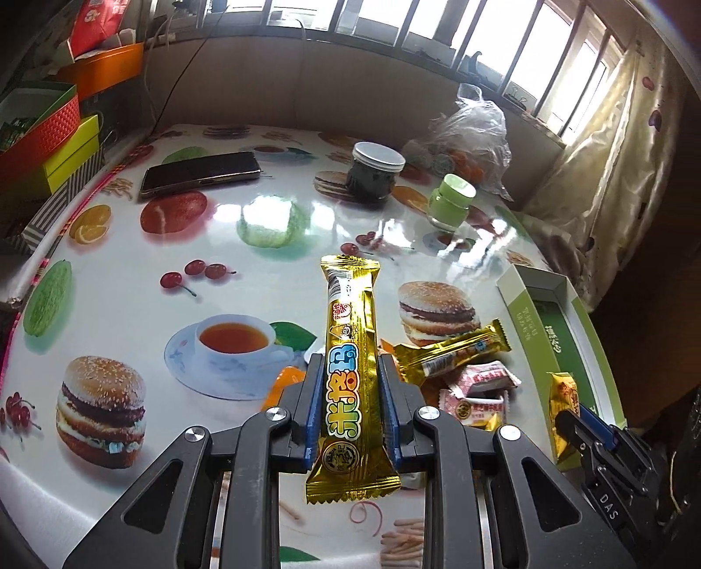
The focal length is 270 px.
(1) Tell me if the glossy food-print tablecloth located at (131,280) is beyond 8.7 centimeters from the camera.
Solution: yes
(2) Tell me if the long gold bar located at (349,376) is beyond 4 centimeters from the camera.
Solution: yes
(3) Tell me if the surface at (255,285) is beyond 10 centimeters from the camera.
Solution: yes
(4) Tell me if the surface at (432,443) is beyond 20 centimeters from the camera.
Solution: no
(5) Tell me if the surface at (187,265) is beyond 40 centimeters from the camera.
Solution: no
